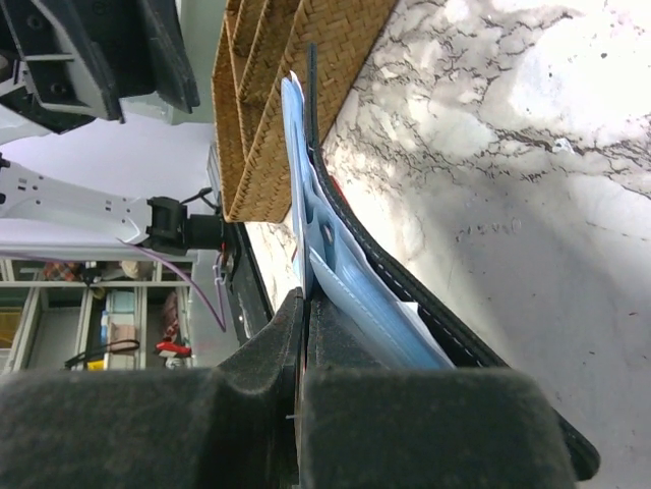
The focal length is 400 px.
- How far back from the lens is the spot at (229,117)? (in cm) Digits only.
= 53.0
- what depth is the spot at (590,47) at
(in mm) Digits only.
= 150
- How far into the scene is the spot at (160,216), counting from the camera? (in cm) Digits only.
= 63.0
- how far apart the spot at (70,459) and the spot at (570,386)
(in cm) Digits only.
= 17.3
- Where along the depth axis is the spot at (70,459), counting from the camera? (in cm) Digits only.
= 2.9
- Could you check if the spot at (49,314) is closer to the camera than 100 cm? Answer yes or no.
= No.
